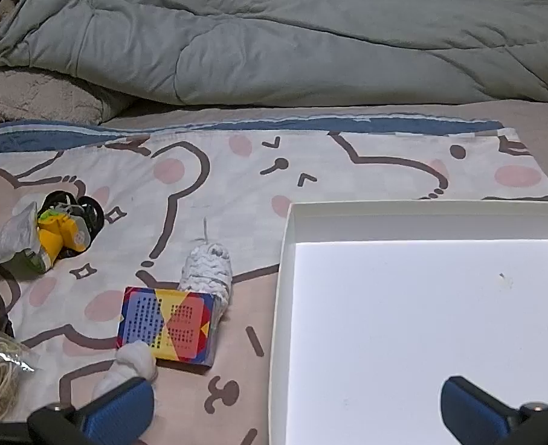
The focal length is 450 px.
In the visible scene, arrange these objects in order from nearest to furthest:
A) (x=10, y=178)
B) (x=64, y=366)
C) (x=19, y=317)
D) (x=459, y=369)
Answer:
(x=459, y=369)
(x=64, y=366)
(x=19, y=317)
(x=10, y=178)

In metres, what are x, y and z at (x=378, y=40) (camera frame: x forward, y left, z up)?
(0.757, -0.184, 0.334)

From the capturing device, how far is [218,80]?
76.9 cm

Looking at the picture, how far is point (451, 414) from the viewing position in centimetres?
11.8

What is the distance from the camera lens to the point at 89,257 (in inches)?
19.62

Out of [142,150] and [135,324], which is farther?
[142,150]

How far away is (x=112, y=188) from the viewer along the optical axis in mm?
593

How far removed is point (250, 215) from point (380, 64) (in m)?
0.415

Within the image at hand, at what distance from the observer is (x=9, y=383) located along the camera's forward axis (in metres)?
0.326

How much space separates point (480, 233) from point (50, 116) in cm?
70.6

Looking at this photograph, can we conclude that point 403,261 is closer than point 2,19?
Yes

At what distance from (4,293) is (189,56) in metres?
0.520

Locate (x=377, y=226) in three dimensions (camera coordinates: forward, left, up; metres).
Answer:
(0.460, -0.107, -0.004)

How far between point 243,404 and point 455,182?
398 mm

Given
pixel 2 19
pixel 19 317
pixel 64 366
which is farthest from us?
pixel 2 19

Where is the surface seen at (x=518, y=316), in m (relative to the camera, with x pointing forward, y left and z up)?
(0.368, -0.227, -0.084)

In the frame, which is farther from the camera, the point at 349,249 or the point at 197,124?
the point at 197,124

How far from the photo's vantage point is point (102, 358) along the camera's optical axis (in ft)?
1.226

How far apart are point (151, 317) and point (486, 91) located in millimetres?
718

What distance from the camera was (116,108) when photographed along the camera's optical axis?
0.833m

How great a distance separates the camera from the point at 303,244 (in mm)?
475

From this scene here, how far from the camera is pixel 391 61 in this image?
29.53 inches

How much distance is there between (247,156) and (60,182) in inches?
11.09
